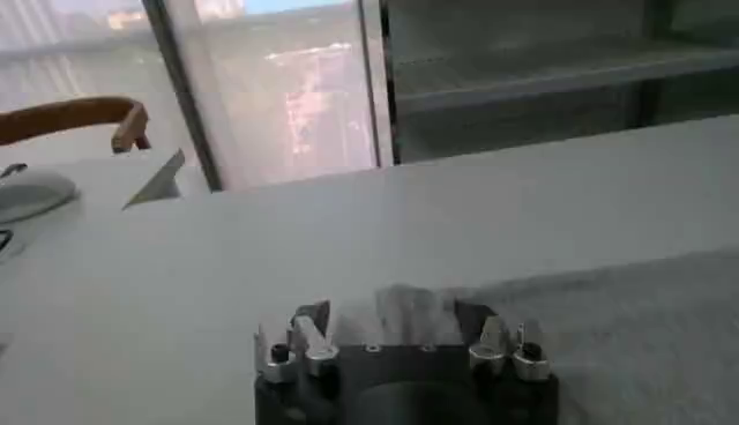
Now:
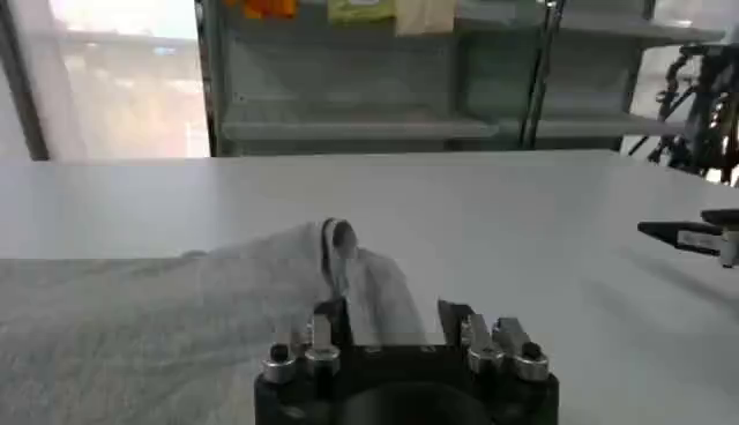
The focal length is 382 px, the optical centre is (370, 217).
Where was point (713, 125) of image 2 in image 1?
out of view
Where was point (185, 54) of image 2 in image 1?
[323, 23]
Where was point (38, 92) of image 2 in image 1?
[195, 89]
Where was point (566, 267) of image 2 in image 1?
out of view
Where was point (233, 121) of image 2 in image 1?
[402, 93]
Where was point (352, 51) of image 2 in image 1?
out of view
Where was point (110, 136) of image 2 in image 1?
[258, 123]
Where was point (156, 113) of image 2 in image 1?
[299, 93]
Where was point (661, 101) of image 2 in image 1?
out of view
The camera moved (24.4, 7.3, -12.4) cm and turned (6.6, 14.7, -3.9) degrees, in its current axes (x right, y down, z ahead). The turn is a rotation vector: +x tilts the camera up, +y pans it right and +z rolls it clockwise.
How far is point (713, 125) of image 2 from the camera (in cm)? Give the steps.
Match in image 1: out of view, so can't triangulate
Estimated depth ~ 176.1 cm
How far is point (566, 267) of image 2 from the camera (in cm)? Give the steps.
Match in image 1: out of view, so can't triangulate
Estimated depth ~ 34.2 cm
